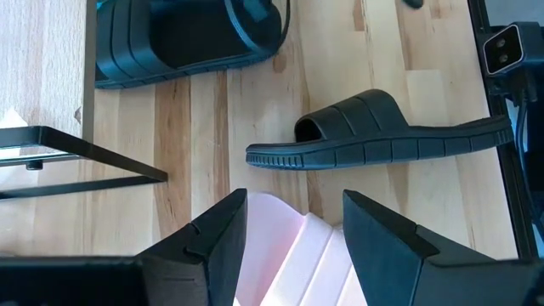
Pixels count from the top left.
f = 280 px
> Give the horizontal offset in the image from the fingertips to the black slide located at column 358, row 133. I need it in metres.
right by 0.057
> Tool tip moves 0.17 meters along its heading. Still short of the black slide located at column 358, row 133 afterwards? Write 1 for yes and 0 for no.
0
